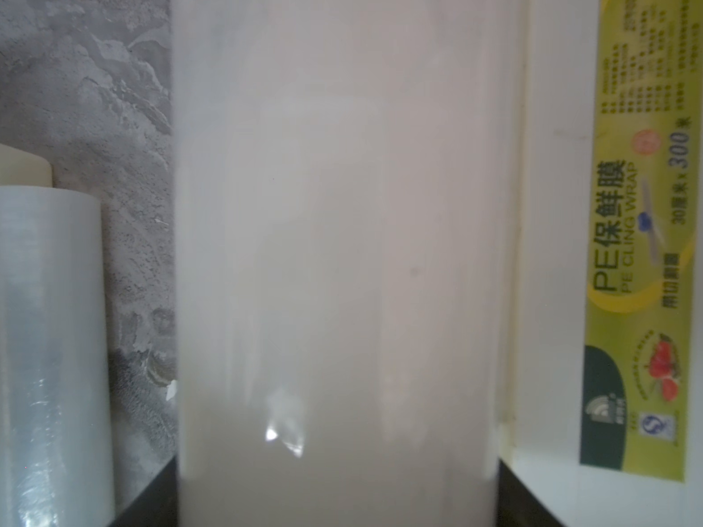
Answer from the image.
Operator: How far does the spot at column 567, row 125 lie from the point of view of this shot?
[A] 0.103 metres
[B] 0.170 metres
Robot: [A]
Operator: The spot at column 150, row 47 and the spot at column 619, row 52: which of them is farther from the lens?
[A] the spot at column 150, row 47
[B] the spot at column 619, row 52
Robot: [A]
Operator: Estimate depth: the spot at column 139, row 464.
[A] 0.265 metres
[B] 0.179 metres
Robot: [B]
